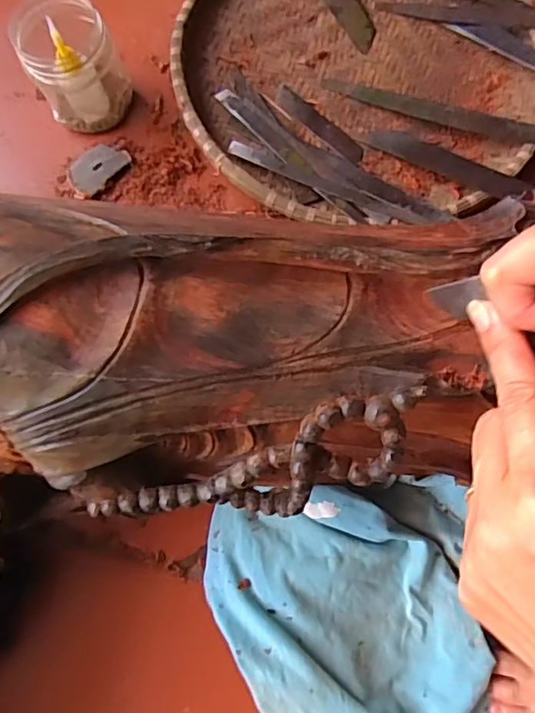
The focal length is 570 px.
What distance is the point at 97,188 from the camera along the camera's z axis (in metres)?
0.51

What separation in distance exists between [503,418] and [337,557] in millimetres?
211

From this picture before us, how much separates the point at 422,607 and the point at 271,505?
8.00 inches

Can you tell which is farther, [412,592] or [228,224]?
[412,592]

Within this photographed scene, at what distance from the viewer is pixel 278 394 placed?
227 mm

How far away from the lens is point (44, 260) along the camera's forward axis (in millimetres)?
214

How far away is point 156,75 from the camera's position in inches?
21.95

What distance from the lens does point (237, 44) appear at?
55.8cm

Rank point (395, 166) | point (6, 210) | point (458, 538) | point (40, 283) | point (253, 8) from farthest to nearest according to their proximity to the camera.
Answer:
1. point (253, 8)
2. point (395, 166)
3. point (458, 538)
4. point (6, 210)
5. point (40, 283)

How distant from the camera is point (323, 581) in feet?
1.22

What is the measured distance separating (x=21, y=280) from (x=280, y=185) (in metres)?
0.33

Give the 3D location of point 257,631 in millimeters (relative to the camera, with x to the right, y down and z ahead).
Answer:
(-7, 184, 371)

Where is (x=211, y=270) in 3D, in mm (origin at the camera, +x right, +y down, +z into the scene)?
(-22, -34, 227)

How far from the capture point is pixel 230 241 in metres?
0.22

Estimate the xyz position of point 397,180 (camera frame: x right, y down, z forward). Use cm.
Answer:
(11.7, -15.8, 51.1)

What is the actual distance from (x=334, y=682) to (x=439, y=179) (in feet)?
1.35

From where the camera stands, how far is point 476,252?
0.22 m

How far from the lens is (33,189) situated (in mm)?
527

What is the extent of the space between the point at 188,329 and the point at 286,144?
337 mm

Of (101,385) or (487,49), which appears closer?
(101,385)

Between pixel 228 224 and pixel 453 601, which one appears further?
pixel 453 601

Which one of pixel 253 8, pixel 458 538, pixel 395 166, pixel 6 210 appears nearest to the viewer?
pixel 6 210

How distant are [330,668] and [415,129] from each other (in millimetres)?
455
